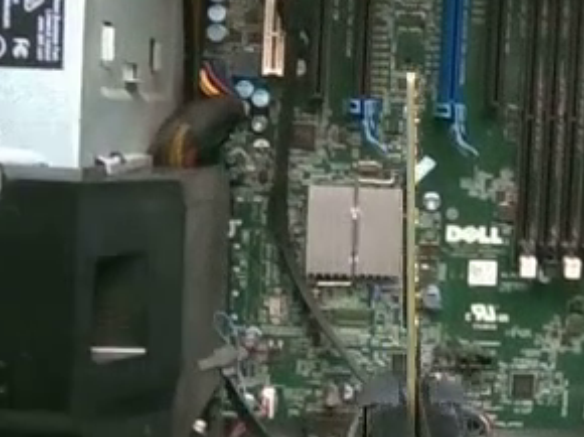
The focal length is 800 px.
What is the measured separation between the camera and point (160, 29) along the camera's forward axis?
320mm

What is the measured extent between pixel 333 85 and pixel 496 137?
0.081m

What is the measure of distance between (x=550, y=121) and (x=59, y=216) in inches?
9.05

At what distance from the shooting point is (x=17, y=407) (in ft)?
0.797

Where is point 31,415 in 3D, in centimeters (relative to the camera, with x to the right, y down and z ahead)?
(-7.4, 5.6, 24.3)

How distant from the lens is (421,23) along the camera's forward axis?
1.183 feet

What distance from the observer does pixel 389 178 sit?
370 mm

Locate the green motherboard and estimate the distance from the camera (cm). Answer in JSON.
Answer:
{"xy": [536, 337], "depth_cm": 37.7}

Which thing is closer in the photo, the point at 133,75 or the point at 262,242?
the point at 133,75

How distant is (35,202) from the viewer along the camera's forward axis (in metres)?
0.232

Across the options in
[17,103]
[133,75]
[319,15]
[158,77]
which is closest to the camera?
[17,103]

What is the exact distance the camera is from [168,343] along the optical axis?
26.4 centimetres

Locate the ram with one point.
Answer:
(411,228)

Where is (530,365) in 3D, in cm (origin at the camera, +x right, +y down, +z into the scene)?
(11.5, 7.0, 37.9)

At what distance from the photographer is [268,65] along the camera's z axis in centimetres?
35.4

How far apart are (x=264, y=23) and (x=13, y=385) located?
0.647 feet

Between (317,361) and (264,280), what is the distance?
4.6 cm

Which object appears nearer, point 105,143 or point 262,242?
point 105,143

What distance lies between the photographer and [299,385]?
388 mm
